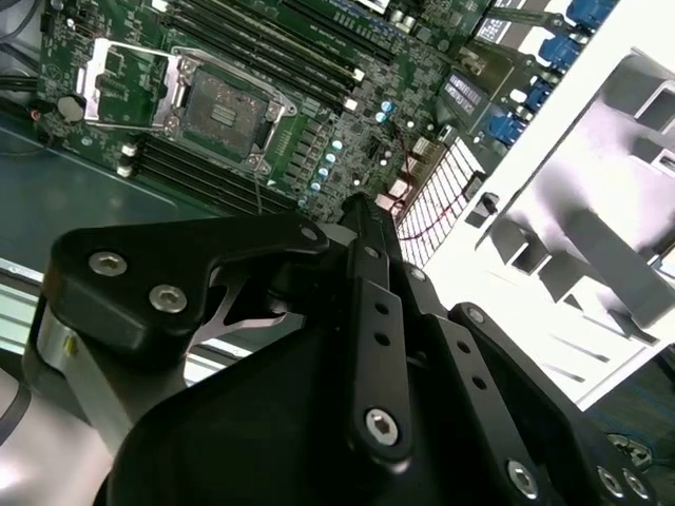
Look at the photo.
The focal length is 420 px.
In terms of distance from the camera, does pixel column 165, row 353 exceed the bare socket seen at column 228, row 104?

Nope

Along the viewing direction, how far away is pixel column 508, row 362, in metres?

~0.107 metres

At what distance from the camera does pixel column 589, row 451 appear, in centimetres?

~8.4 centimetres

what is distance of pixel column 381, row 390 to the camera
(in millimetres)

~72 millimetres

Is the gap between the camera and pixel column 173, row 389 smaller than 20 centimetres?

Yep

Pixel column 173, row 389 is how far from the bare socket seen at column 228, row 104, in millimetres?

~297 millimetres

